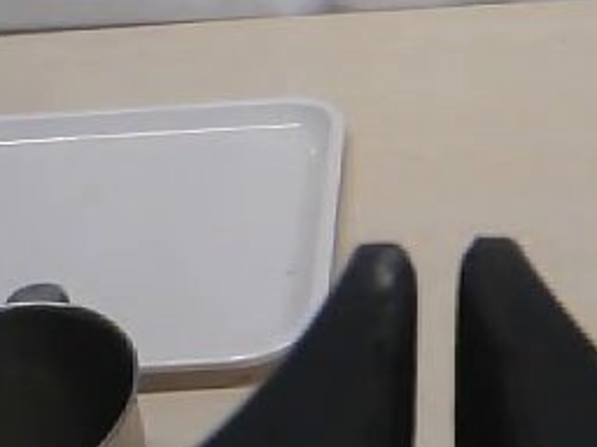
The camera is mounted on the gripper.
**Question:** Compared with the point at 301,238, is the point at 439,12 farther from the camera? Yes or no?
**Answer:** Yes.

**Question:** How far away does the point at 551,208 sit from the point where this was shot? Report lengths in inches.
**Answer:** 20.6in.

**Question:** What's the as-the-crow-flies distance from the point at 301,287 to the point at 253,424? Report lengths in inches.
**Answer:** 16.2in.

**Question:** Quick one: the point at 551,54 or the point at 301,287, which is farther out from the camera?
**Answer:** The point at 551,54.

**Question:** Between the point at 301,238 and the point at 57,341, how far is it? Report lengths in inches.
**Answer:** 6.9in.

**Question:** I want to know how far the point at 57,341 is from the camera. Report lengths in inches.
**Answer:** 14.5in.

